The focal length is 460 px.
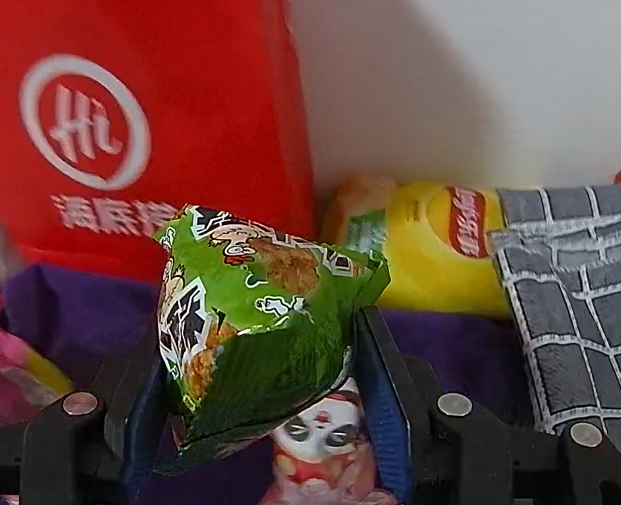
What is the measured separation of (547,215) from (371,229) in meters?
0.125

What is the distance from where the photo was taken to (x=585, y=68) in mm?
276

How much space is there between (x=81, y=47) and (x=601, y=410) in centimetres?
31.8

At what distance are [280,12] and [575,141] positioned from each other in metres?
0.258

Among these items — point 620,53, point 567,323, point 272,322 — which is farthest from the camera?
point 620,53

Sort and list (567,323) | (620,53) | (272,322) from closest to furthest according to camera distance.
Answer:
1. (272,322)
2. (567,323)
3. (620,53)

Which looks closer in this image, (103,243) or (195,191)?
(195,191)

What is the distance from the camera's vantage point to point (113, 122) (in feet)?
0.706

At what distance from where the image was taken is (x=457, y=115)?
12.46 inches

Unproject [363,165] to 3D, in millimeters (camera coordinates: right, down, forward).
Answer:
(42, -67, 352)

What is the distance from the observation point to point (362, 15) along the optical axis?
271 millimetres

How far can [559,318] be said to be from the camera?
0.223 metres

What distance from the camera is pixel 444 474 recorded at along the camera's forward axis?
0.069 metres

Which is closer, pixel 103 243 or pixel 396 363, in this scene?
pixel 396 363

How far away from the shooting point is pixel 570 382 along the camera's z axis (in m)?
0.196

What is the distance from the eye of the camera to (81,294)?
30.6 centimetres

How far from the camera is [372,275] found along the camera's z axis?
0.118m

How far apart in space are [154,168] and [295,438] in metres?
0.155

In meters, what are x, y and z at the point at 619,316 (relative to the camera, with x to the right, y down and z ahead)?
(0.202, 0.047, 0.247)

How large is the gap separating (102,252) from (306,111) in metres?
0.178

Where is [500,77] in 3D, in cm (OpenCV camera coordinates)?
(13.9, -12.1, 29.2)

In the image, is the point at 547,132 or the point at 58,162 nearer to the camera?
the point at 58,162

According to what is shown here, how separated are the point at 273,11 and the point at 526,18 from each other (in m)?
0.187
